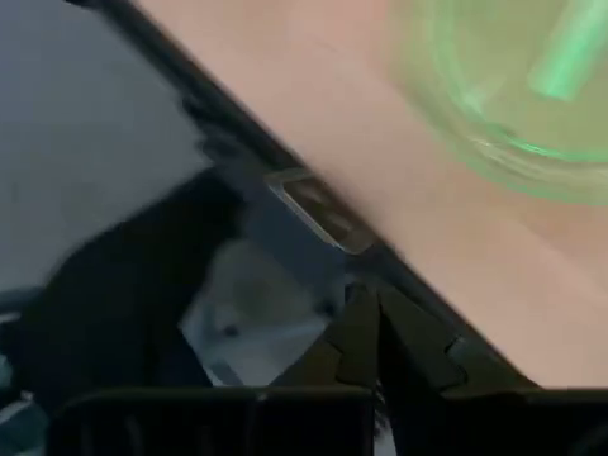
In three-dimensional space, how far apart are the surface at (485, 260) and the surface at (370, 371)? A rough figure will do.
I get 14 cm.
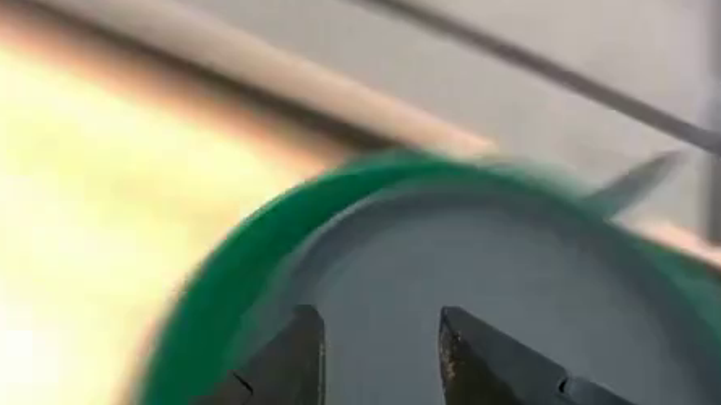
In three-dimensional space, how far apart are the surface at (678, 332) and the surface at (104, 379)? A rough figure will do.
I get 28 cm.
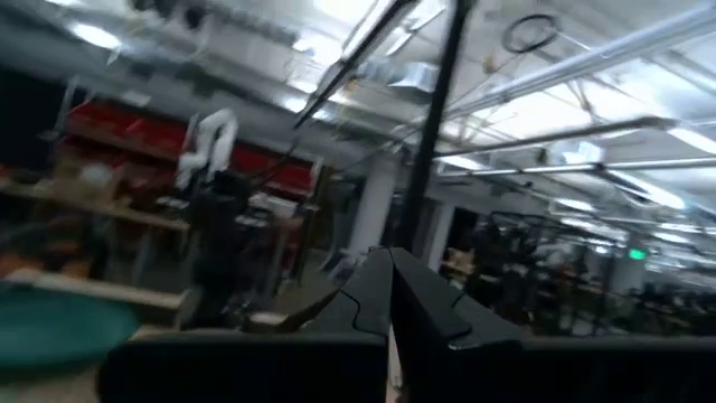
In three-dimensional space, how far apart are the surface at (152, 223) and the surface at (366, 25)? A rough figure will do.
I get 229 cm.
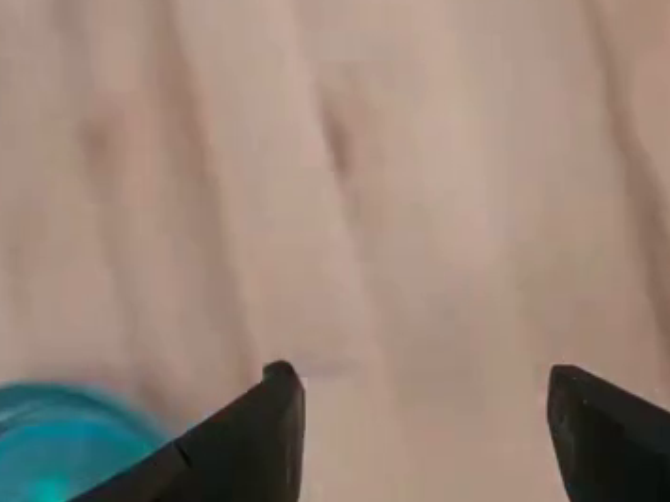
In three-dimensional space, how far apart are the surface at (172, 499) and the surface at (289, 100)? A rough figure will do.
I get 18 cm.
